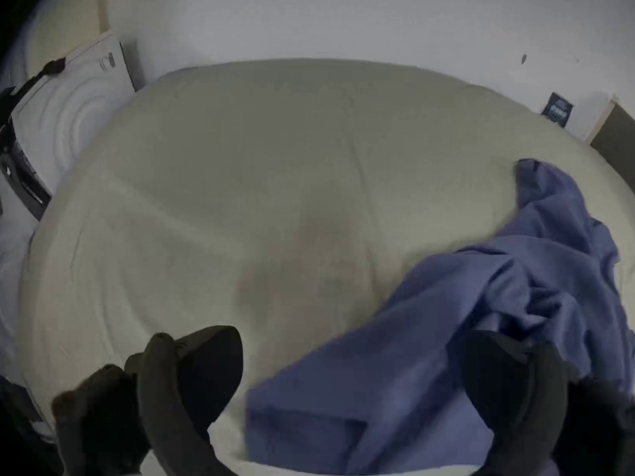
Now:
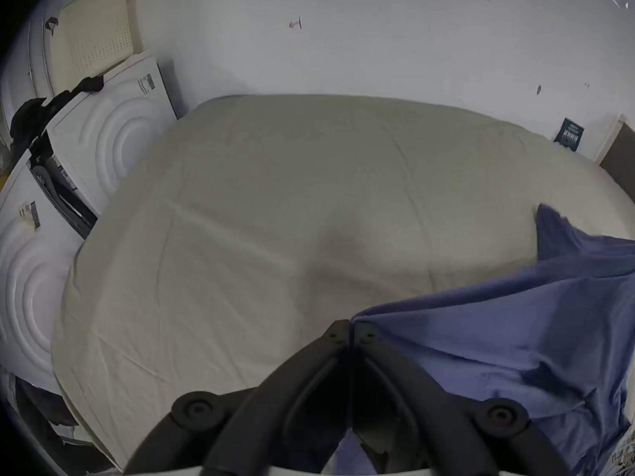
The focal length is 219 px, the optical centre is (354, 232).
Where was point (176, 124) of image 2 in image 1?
[132, 99]
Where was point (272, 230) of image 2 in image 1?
[171, 185]
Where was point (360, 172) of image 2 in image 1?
[293, 117]
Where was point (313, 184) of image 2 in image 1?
[232, 133]
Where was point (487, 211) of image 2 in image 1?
[461, 162]
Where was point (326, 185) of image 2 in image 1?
[246, 133]
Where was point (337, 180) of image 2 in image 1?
[262, 127]
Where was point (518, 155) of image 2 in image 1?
[501, 117]
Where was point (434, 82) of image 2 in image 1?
[405, 44]
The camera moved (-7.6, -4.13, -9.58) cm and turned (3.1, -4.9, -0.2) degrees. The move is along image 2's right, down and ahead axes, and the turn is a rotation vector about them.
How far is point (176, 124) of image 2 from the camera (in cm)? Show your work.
Match in image 1: (132, 99)
Lens distortion: too large to triangulate
Depth by eye ≈ 57.4 cm
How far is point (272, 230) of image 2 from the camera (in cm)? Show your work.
Match in image 1: (171, 185)
Lens distortion: too large to triangulate
Depth by eye ≈ 31.2 cm
